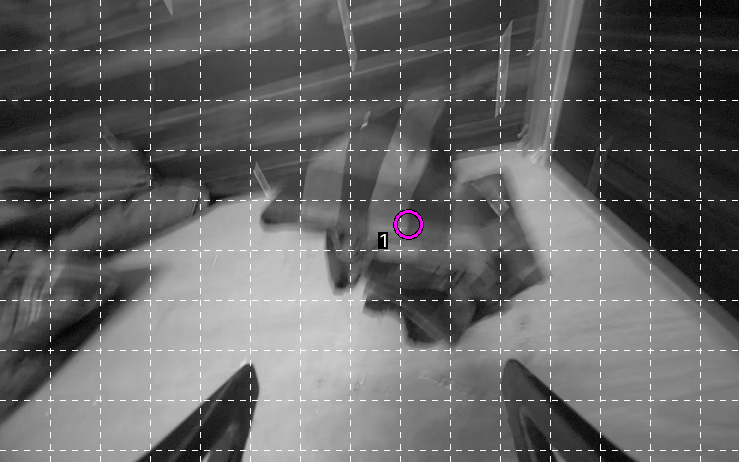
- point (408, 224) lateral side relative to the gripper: Right
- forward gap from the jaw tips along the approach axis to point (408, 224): 13.2 centimeters
